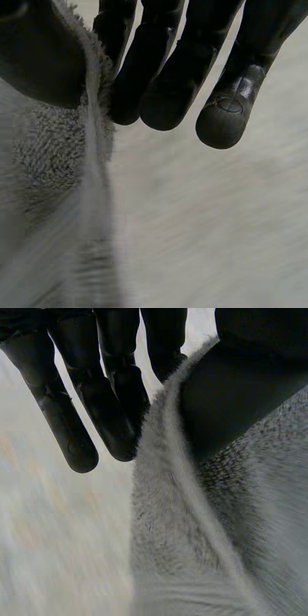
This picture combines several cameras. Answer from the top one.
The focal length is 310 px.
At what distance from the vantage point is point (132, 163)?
58.9cm

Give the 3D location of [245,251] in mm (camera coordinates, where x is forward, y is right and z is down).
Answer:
(565, 160, 173)

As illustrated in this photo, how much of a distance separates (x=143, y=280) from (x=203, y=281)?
0.11 metres

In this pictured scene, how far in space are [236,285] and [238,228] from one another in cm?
10.0

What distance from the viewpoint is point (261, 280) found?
55.9 cm

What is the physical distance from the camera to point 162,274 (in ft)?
1.82

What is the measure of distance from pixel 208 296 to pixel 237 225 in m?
0.14

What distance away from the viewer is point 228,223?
0.57 metres

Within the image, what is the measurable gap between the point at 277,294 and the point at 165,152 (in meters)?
0.31

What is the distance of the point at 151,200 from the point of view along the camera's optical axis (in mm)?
576

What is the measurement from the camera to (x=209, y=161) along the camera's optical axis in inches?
22.87

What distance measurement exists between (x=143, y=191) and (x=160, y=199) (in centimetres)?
3.4

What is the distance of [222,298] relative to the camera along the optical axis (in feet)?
1.82

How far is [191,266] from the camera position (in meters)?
0.56

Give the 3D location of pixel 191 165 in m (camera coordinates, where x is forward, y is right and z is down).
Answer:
(0.581, 0.068, 0.022)

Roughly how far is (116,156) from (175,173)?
11.5 centimetres

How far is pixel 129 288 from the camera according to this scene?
55.6 cm

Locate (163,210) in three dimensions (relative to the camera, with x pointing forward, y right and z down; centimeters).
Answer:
(57.2, 1.6, 10.5)
